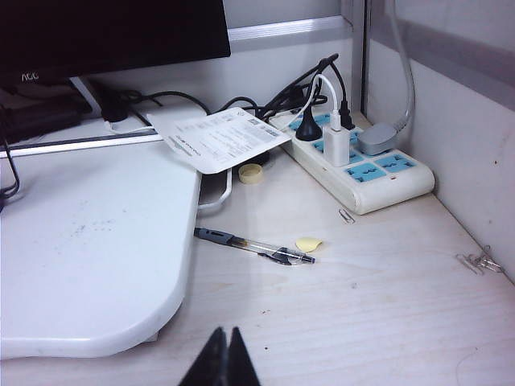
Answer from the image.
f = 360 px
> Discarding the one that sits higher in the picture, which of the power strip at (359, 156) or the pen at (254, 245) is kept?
The pen
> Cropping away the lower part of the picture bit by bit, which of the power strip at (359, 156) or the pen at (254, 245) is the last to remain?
The power strip
